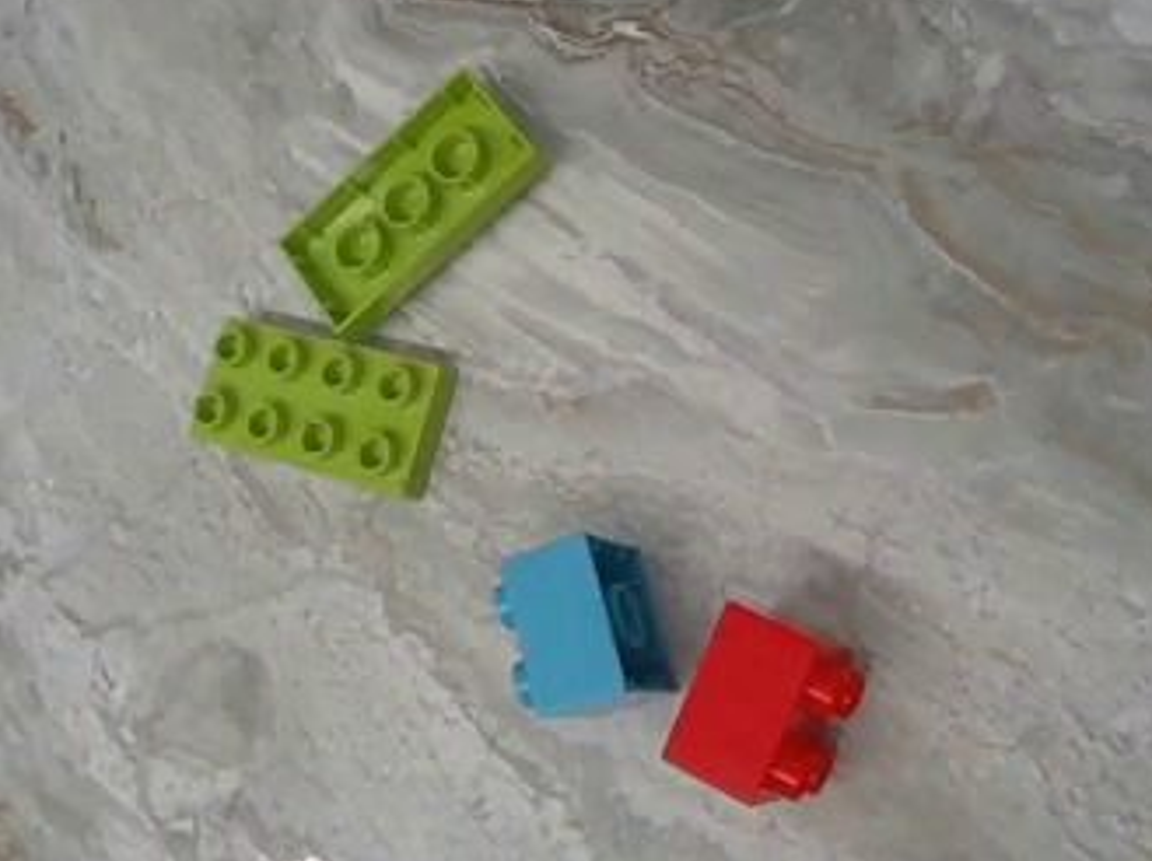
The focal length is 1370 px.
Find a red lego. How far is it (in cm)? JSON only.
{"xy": [772, 680], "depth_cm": 24.5}
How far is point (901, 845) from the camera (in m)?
0.259
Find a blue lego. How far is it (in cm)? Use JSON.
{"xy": [576, 593], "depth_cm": 26.4}
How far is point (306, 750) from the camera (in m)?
0.313
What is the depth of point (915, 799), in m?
0.260
